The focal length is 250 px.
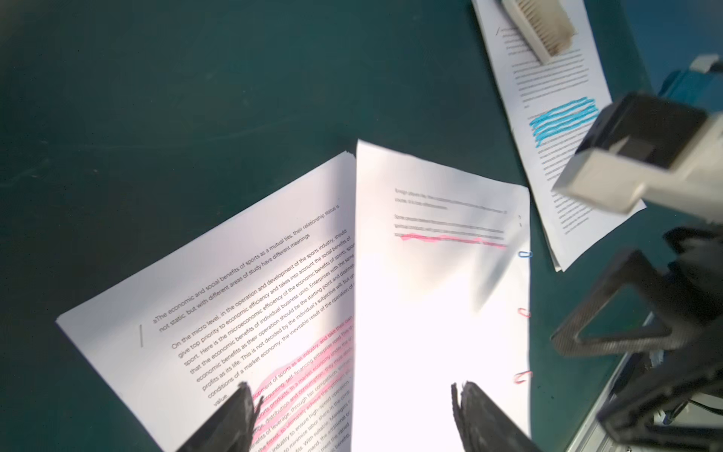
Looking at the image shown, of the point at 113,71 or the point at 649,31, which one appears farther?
the point at 649,31

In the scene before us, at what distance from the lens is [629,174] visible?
0.119m

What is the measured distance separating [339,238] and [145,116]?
0.147 metres

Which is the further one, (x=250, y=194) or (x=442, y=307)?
(x=442, y=307)

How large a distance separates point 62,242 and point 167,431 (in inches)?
4.84

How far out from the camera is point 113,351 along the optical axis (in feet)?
0.494

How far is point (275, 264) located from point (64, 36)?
176 millimetres

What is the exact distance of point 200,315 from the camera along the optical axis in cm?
16.7

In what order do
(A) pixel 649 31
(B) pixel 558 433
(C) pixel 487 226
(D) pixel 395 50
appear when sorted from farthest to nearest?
1. (A) pixel 649 31
2. (B) pixel 558 433
3. (C) pixel 487 226
4. (D) pixel 395 50

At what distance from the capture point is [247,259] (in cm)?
17.9

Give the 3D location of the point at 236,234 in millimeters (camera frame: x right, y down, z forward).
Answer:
(-84, -7, 177)

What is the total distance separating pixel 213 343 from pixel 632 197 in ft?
0.803

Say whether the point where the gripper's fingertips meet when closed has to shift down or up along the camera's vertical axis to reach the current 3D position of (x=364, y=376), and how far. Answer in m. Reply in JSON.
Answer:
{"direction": "down", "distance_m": 0.048}

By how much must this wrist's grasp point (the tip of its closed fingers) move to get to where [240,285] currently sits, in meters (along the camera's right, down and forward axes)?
(-0.081, -0.025, 0.081)

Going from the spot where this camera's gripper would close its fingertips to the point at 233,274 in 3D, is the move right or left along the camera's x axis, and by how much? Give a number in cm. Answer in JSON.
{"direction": "left", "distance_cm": 8.6}

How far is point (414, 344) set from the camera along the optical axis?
0.728 ft

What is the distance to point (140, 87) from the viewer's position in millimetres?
162

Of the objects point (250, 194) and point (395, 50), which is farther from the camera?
point (395, 50)

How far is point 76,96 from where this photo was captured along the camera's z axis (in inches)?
5.94

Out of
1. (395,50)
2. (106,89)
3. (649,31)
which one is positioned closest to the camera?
(106,89)

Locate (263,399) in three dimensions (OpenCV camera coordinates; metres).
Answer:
(-0.065, 0.100, 0.178)

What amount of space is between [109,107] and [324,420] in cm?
24.3

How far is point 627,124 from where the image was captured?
0.123 metres

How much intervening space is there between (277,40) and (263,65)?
0.93 inches

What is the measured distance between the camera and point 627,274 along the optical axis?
0.173 meters

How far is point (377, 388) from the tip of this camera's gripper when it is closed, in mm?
128

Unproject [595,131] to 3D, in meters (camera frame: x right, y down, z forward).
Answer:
(0.129, -0.058, 0.136)
